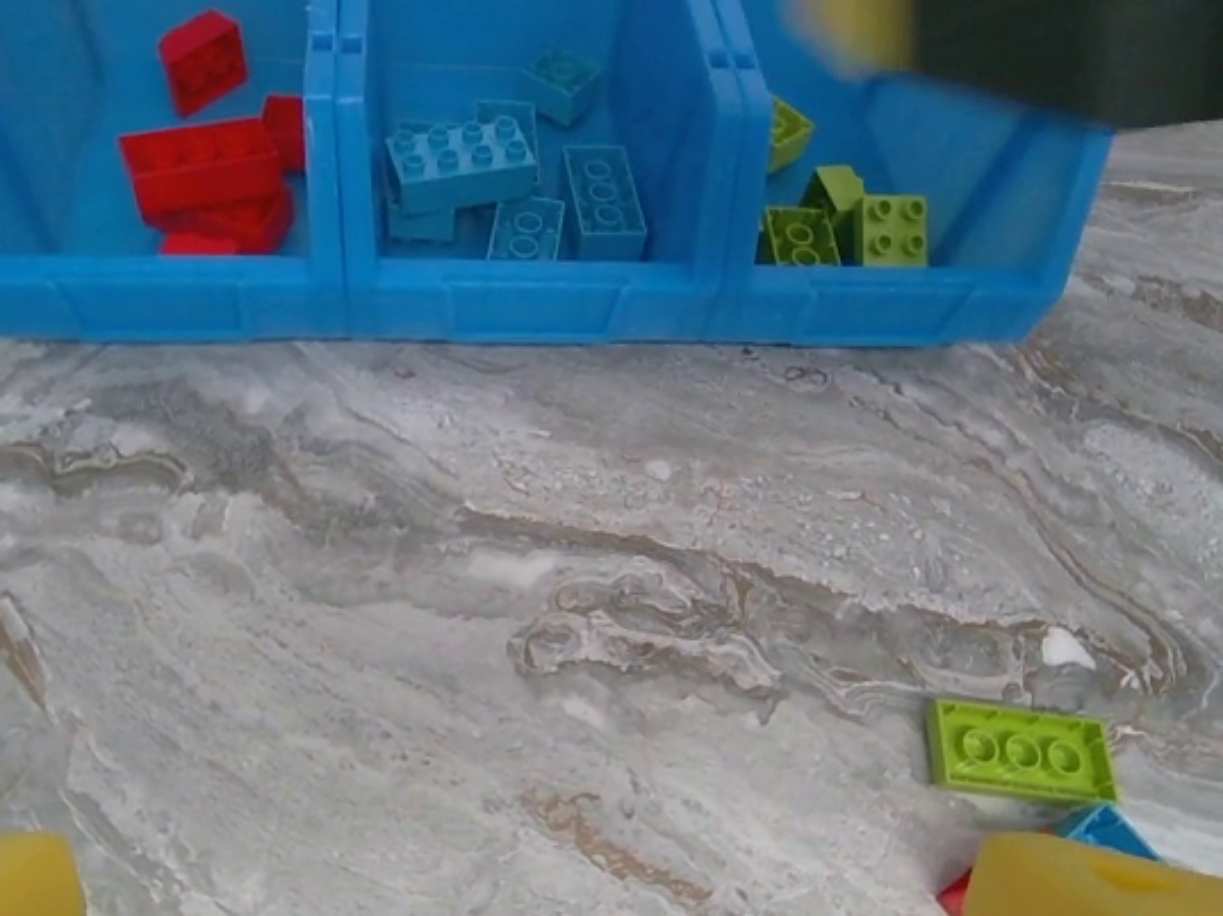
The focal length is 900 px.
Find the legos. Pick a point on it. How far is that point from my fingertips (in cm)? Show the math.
Where the fingertips would meet: at (522, 884), depth ≈ 9.3 cm
Legos: at (1012, 748), depth ≈ 33.0 cm
Ahead = object depth - fingertip depth = 33.0 - 9.3 = 23.7 cm
Right of the fingertips ≈ 18.6 cm
Down from the fingertips ≈ 3.9 cm
Total distance = sqrt(ahead^2 + right^2 + down^2) = sqrt(23.7^2 + 18.6^2 + 3.9^2) = 30.4 cm
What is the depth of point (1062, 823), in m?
0.32
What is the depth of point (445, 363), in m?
0.41
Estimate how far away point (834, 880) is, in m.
0.31
